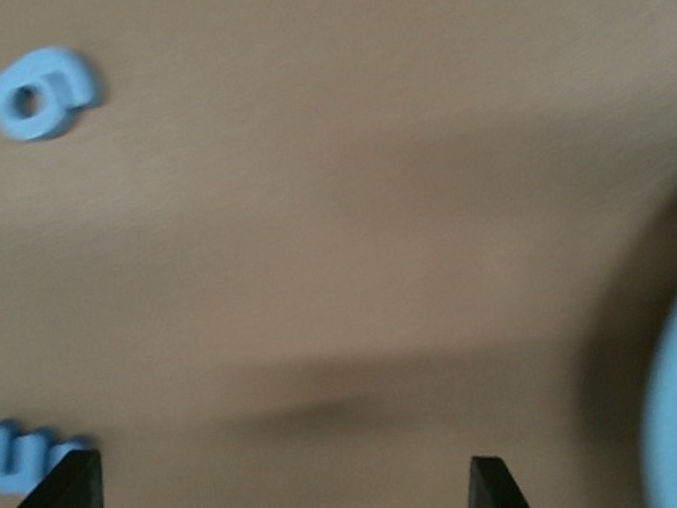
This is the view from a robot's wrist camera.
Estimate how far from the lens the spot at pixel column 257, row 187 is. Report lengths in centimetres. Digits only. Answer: 20.5
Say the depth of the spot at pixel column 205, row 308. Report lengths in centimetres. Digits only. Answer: 21.2
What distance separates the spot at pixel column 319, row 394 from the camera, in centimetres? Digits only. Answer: 21.4
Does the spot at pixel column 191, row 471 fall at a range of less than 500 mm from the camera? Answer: Yes
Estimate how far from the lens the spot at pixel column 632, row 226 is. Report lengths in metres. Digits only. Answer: 0.199
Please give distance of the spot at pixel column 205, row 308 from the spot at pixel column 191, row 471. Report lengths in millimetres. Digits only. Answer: 60
